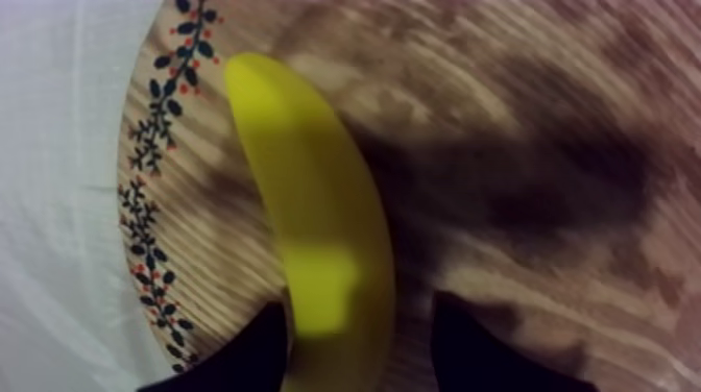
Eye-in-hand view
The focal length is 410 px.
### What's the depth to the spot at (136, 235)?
17.0cm

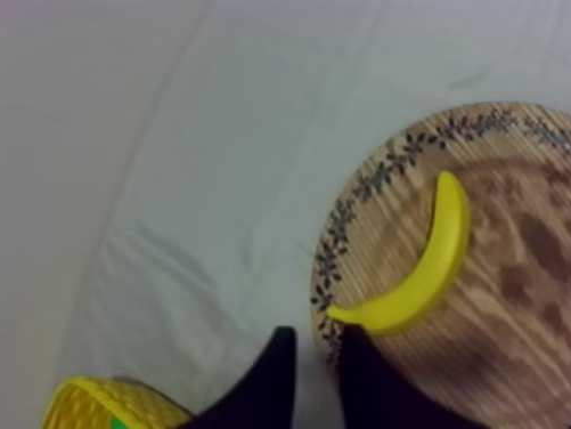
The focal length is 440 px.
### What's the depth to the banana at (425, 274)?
35.4cm

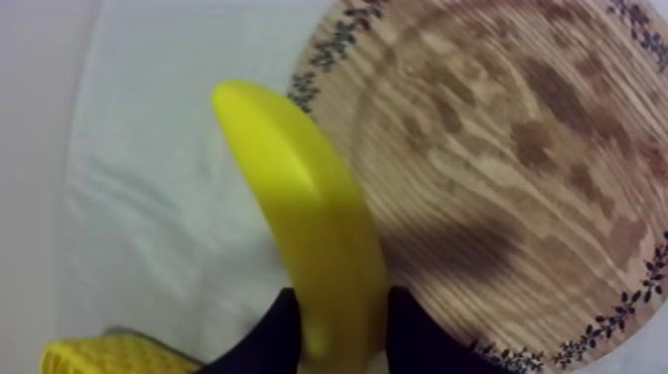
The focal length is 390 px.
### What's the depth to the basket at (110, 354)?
26.8cm

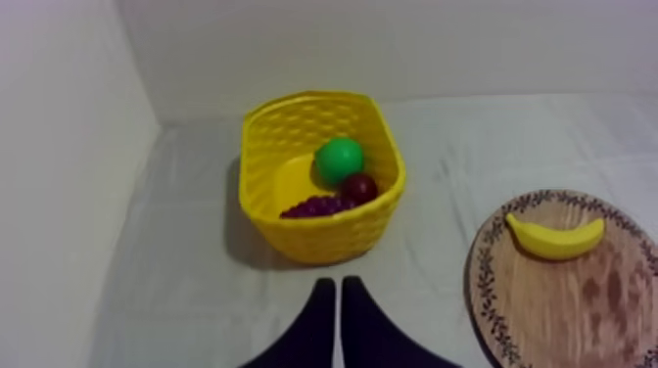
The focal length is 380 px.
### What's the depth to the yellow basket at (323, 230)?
38.3cm

